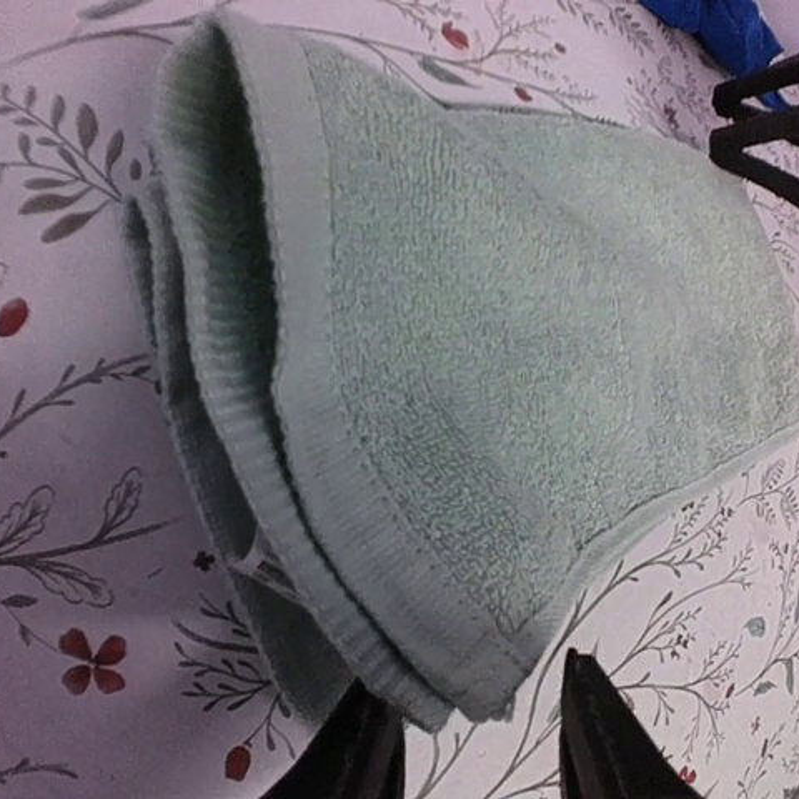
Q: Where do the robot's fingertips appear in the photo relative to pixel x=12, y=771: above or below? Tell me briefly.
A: The robot's fingertips appear above pixel x=12, y=771 in the photo.
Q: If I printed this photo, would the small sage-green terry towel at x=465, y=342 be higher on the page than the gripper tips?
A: Yep.
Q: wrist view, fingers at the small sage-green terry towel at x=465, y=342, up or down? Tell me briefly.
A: Needs to go up.
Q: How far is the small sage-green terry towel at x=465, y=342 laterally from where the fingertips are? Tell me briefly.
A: From here, 4 mm to the left.
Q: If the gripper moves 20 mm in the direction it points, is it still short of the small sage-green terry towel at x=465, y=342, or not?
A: Yep
